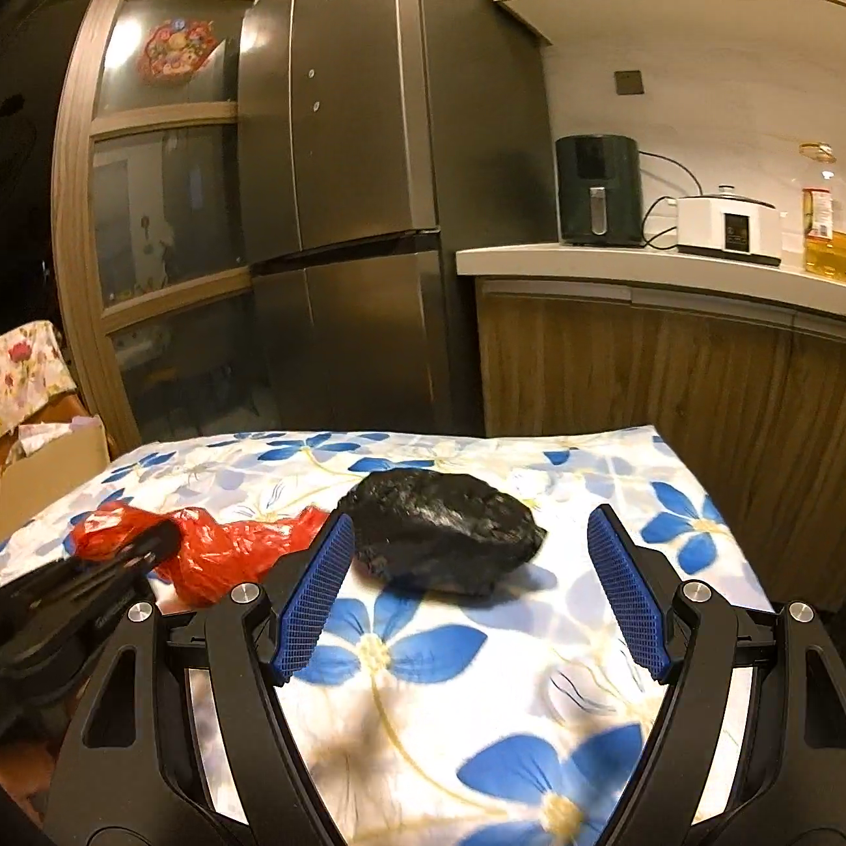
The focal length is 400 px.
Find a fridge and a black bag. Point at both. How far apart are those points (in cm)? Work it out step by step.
Fridge: pixel (394, 136), depth ≈ 57.5 cm
Black bag: pixel (430, 530), depth ≈ 17.8 cm
Gap across the image ≈ 56.5 cm
Depth gap = 57.5 − 17.8 = 39.7 cm
Straight-line distance = √(gap across the image² + depth gap²) = √(56.5² + 39.7²) = 69.1 cm
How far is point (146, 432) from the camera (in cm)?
88.6
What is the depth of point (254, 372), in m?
1.181
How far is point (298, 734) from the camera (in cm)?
11.8
